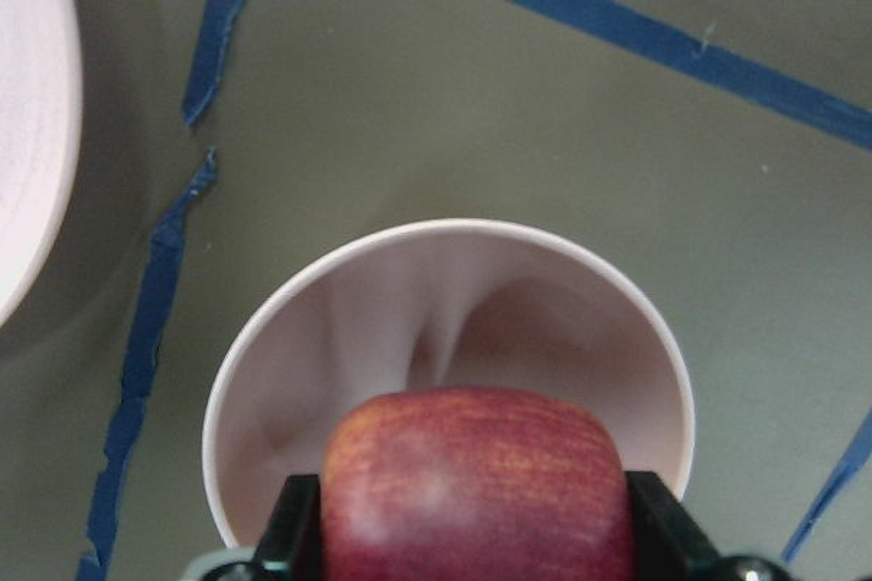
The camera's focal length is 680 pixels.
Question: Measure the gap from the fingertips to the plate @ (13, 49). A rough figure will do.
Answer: It measures 16 cm.

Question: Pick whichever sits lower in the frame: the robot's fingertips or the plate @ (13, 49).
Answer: In the frame, the robot's fingertips appear lower than the plate @ (13, 49).

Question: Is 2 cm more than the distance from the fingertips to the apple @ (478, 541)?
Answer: No

